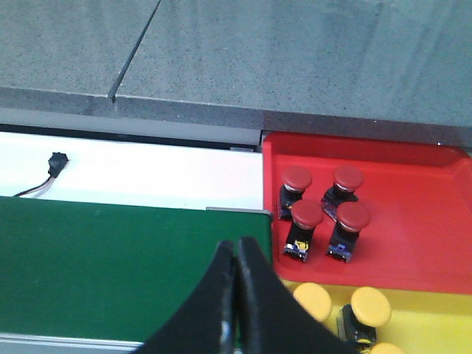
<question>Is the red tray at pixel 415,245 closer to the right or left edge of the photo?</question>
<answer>right</answer>
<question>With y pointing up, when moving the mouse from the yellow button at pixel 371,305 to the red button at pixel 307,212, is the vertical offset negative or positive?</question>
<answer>positive</answer>
